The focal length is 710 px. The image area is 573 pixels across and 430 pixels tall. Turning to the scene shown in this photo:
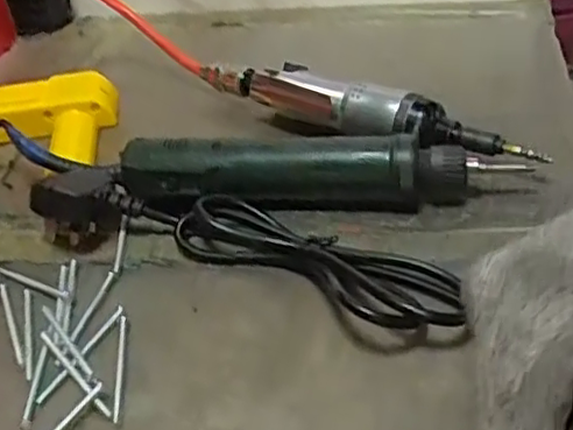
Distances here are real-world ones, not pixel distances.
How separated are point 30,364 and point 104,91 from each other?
10.09 inches

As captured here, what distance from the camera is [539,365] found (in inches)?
7.39

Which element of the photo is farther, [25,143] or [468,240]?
[25,143]

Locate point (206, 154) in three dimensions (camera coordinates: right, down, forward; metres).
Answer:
(-0.049, -0.037, 0.436)

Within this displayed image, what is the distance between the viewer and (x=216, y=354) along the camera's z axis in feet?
1.175

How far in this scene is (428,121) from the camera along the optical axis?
44.9cm

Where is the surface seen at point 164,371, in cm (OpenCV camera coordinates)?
(-5.9, 7.6, 35.3)

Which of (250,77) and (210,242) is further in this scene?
(250,77)

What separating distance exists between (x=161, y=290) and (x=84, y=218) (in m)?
0.064

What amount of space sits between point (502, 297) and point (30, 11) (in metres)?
0.640

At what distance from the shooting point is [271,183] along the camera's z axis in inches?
17.27

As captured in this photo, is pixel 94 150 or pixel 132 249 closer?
pixel 132 249

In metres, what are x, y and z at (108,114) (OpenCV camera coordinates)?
(-0.135, -0.077, 0.543)

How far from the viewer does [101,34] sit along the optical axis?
27.35 inches

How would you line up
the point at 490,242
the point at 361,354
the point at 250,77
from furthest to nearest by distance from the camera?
1. the point at 250,77
2. the point at 490,242
3. the point at 361,354

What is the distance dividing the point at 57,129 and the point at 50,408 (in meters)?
0.260

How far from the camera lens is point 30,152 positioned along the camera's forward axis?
461mm

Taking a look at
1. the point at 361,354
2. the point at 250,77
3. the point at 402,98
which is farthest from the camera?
the point at 250,77

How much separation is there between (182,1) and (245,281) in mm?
441

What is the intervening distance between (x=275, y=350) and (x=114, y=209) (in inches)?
5.50

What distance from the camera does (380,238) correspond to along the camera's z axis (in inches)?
16.17

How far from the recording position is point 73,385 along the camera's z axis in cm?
34.7

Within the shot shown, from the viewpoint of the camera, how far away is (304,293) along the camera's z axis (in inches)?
15.01
